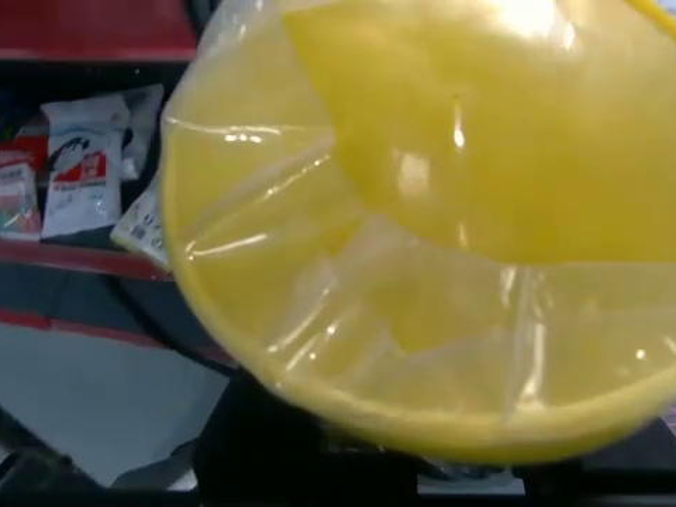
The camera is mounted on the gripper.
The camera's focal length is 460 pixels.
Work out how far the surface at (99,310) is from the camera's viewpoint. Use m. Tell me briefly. 1.18m.
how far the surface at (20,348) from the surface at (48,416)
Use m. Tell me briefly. They're about 0.22m apart.
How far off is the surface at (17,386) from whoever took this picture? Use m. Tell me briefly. Estimated at 1.33m.
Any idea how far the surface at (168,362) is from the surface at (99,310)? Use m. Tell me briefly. About 0.21m apart.
